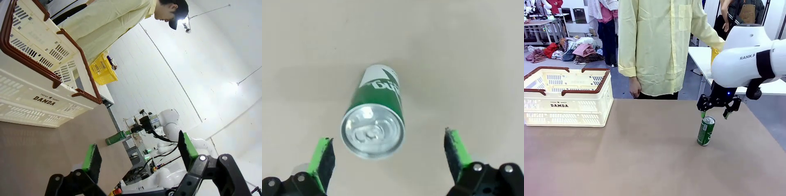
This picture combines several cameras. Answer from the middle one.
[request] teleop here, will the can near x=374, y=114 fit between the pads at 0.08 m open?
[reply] Yes
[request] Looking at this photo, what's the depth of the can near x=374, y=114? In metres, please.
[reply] 0.160 m
